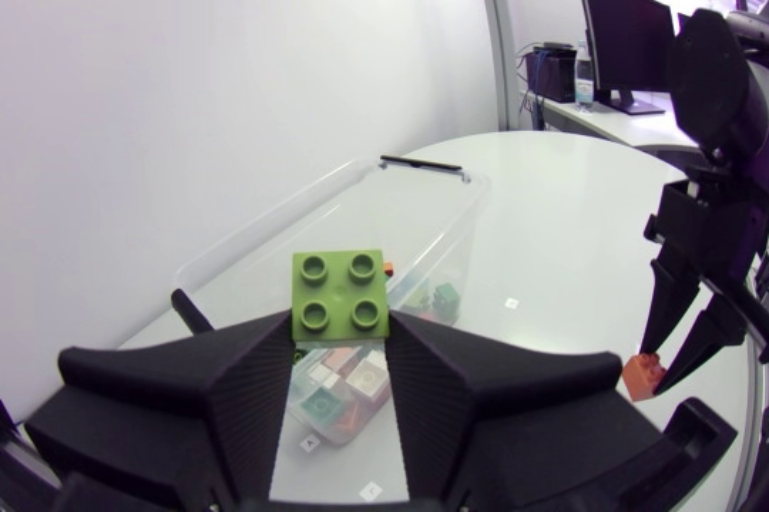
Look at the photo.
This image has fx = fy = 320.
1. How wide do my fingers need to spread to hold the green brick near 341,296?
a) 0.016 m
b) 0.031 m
b
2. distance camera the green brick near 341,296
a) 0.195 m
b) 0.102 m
b
